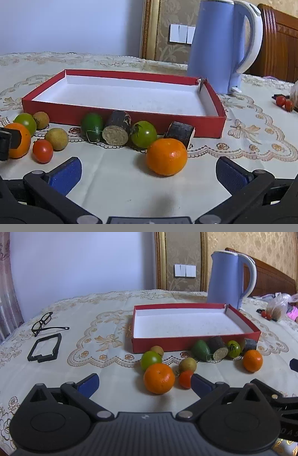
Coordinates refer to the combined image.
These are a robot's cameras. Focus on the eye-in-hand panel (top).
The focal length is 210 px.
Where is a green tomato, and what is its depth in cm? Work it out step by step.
Pixel: (143, 134)
Opposite edges: (141, 149), (146, 121)
Span in the image = sqrt((146 - 141)^2 + (149 - 121)^2) = 28 px
True span: about 3.5 cm
Distance from the camera = focal length * true span / span in the image = 210 * 3.5 / 28 = 26.2 cm
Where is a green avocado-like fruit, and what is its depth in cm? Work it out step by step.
Pixel: (91, 125)
Opposite edges: (91, 112), (91, 143)
Span in the image = 143 - 112 = 31 px
True span: about 4.0 cm
Distance from the camera = focal length * true span / span in the image = 210 * 4.0 / 31 = 27.1 cm
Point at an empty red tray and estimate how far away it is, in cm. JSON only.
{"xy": [128, 95], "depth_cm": 41.2}
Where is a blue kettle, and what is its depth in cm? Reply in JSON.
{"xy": [228, 42], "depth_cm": 44.2}
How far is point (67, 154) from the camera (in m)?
0.23
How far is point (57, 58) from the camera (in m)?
0.71
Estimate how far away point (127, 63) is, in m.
0.69
